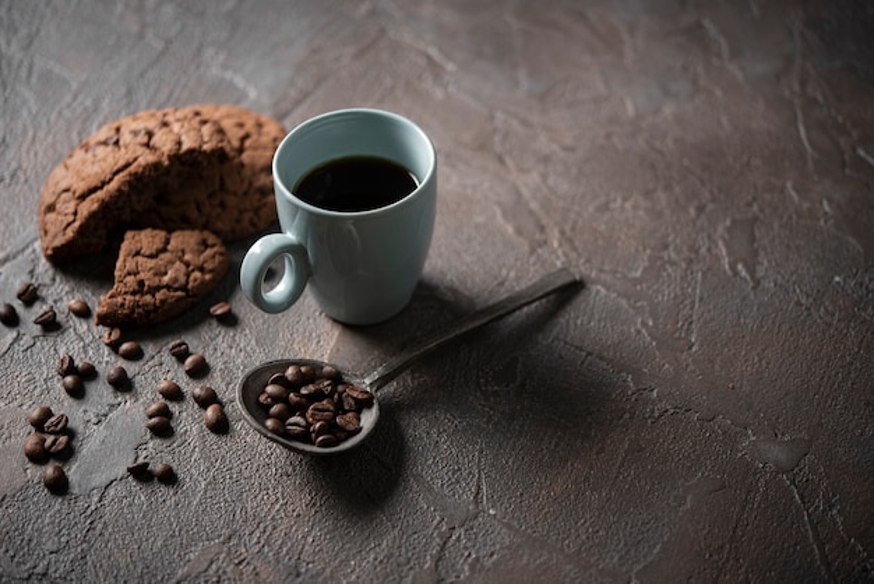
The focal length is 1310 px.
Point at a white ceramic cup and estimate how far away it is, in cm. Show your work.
Position in the image: (346, 241)
Endpoints: (319, 305), (388, 112)
Apparent size = sqrt((388 - 319)^2 + (305 - 112)^2) = 205 px
Real size: about 7.6 cm
Distance from the camera = focal length * real size / apparent size = 1310 * 7.6 / 205 = 48.6 cm
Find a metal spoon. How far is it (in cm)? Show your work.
Position in the image: (388, 366)
Endpoints: (252, 425), (575, 280)
Apparent size = sqrt((575 - 252)^2 + (425 - 280)^2) = 354 px
Real size: about 13.3 cm
Distance from the camera = focal length * real size / apparent size = 1310 * 13.3 / 354 = 49.2 cm
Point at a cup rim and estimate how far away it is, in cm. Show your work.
Position in the image: (352, 112)
Endpoints: (271, 169), (436, 154)
Apparent size = sqrt((436 - 271)^2 + (169 - 154)^2) = 166 px
Real size: about 6.0 cm
Distance from the camera = focal length * real size / apparent size = 1310 * 6.0 / 166 = 47.3 cm
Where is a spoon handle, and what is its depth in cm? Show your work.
Position in the image: (471, 324)
Endpoints: (365, 380), (568, 271)
Apparent size = sqrt((568 - 365)^2 + (380 - 271)^2) = 230 px
Real size: about 9.1 cm
Distance from the camera = focal length * real size / apparent size = 1310 * 9.1 / 230 = 51.8 cm
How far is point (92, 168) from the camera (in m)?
0.534
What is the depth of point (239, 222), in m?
0.549
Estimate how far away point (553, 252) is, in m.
0.552
